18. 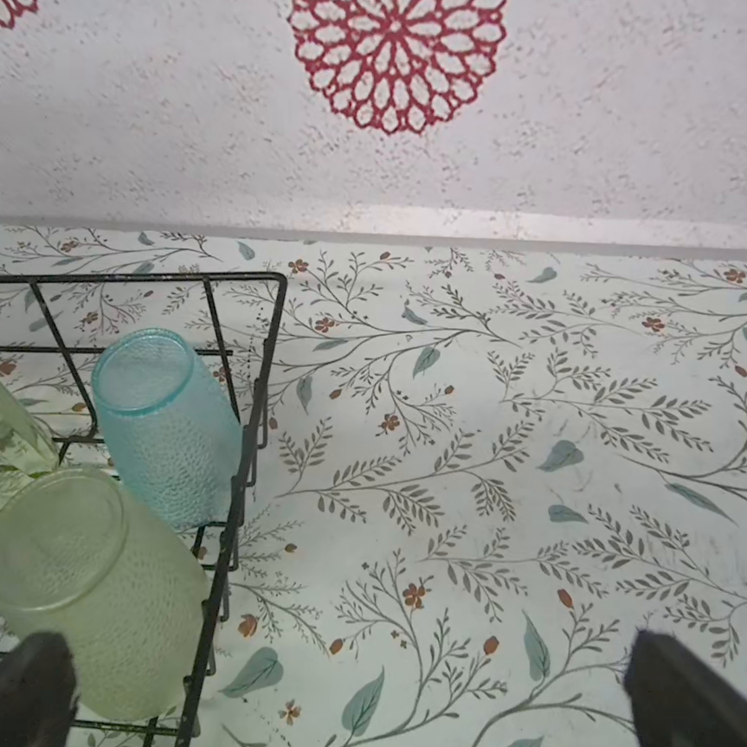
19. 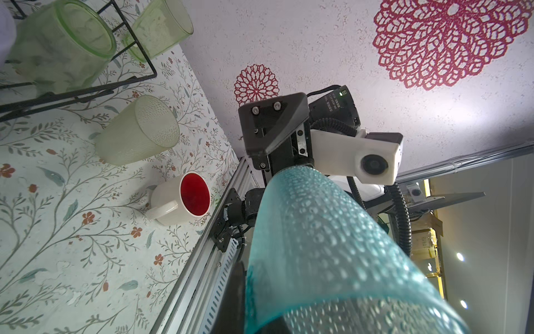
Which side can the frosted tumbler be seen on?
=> Left.
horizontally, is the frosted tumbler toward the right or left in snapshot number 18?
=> Left.
